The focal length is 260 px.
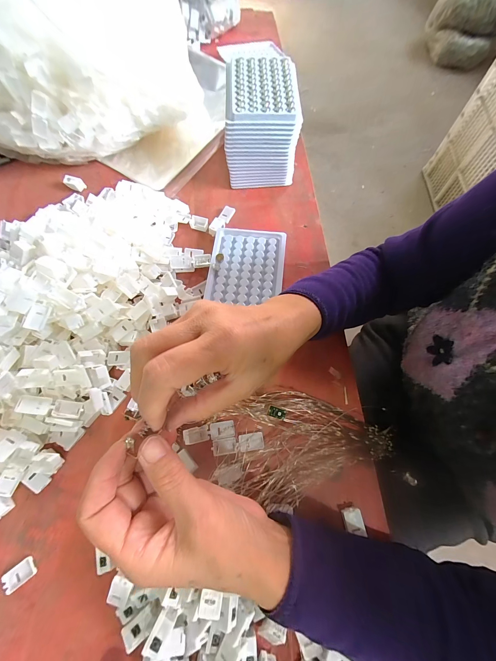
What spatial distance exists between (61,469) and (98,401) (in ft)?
0.27

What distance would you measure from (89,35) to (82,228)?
554 mm

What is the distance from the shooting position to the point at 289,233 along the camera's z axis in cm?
38.4

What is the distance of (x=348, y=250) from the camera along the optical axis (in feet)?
3.33

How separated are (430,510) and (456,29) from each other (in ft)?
7.31

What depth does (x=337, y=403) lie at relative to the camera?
11.81 inches

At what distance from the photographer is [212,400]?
0.17 m

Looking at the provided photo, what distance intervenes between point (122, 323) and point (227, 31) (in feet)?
2.46

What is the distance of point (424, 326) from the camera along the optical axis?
0.28 meters

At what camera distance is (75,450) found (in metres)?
0.28

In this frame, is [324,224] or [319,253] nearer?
[319,253]

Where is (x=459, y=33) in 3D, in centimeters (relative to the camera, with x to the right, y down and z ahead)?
(109.9, -154.5, 132.5)

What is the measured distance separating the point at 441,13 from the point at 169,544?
2365 mm

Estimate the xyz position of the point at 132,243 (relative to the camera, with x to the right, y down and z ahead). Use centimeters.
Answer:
(-14.3, -10.8, 31.4)

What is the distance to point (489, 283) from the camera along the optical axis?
204 millimetres

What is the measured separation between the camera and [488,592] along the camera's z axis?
0.20 m

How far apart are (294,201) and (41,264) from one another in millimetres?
344

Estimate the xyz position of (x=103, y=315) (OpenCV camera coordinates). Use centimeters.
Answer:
(-16.0, -1.6, 28.2)

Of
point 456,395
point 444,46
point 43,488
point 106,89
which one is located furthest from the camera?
point 444,46

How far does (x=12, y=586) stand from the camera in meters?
0.24

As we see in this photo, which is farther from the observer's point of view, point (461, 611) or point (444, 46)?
point (444, 46)

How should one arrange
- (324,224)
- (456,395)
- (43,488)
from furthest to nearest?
(324,224), (43,488), (456,395)

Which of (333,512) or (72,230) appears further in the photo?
(72,230)
